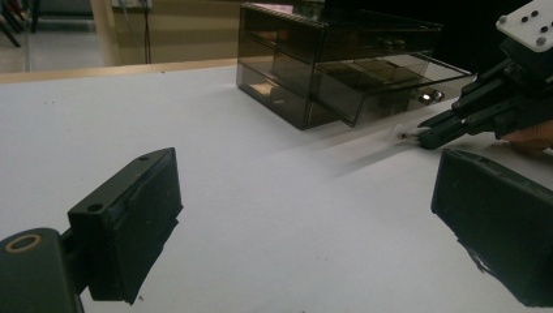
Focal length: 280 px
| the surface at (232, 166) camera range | 23.7 centimetres |
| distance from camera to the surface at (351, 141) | 29.8 centimetres |
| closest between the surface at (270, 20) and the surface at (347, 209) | The surface at (347, 209) |
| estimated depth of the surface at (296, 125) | 30.6 centimetres |
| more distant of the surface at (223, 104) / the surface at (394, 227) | The surface at (223, 104) |
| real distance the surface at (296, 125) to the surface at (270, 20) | 11.4 centimetres |
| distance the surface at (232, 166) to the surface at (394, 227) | 13.2 centimetres |
